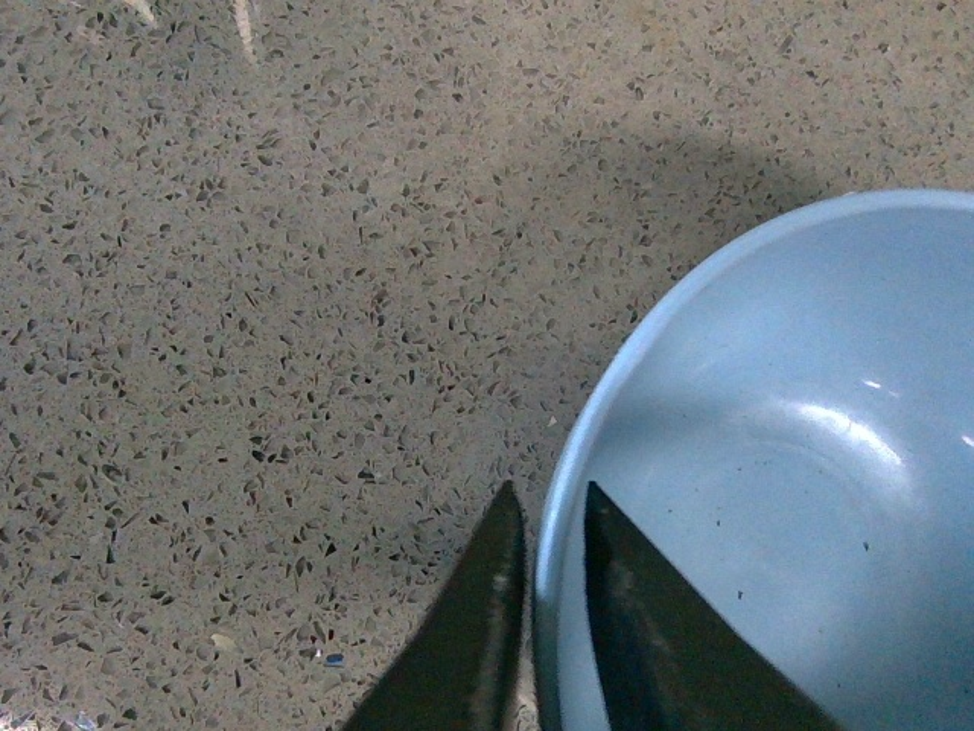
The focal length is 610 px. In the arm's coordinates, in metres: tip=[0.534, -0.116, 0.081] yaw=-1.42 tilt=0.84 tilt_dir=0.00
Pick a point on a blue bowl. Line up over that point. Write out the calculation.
Blue bowl: at (779, 425)
Going straight down, the gripper lands at: (539, 502)
Offset right in the image ≈ 0.060 m
Offset up in the image ≈ 0.020 m
Image right, in the arm's axes = (cos(yaw), sin(yaw)) = (cos(-1.42), sin(-1.42)) = (0.150, -0.989)
Image up, in the arm's axes = (-sin(yaw), cos(yaw)) = (0.989, 0.150)
Move = offset right · image right + offset up · image up = 0.060 · (0.150, -0.989) + 0.020 · (0.989, 0.150) = (0.029, -0.056) m
Goal = tip + move = (0.534, -0.116) + (0.029, -0.056) = (0.563, -0.172) m
Distance to move = √(0.029² + (-0.056)²) = 0.063 m
Lined up to begin with (within 0.02 m)? 0.063 ≥ 0.02, so no
